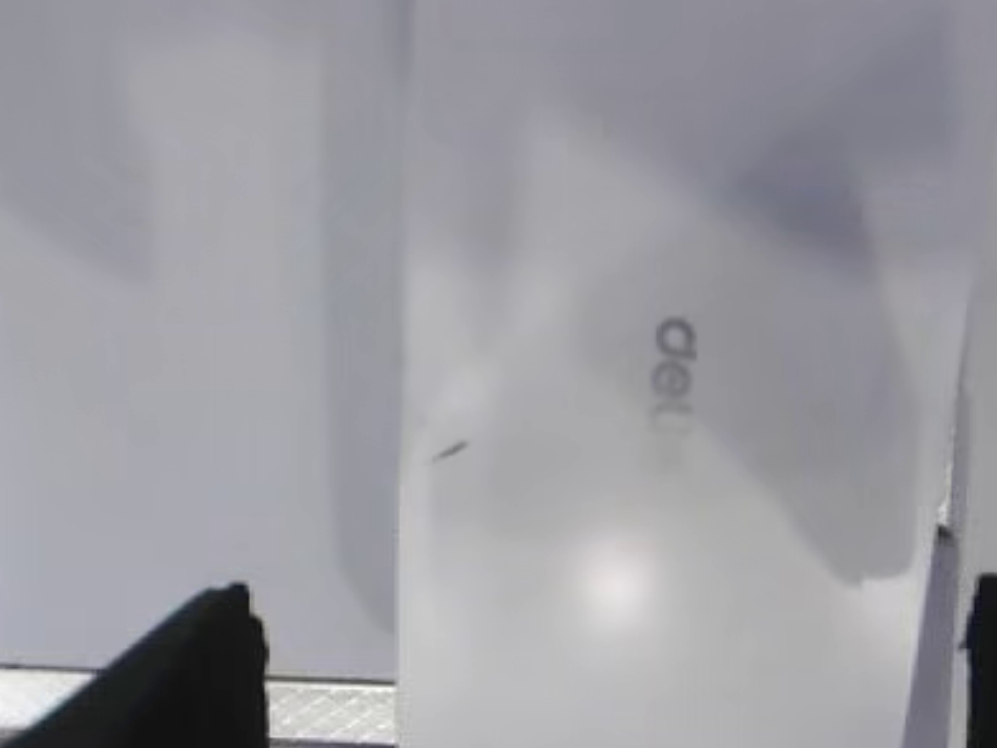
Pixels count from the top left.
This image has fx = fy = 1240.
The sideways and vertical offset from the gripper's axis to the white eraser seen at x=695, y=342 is 1.0 cm right and 2.3 cm up.
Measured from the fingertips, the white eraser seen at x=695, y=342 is 3.6 cm away.
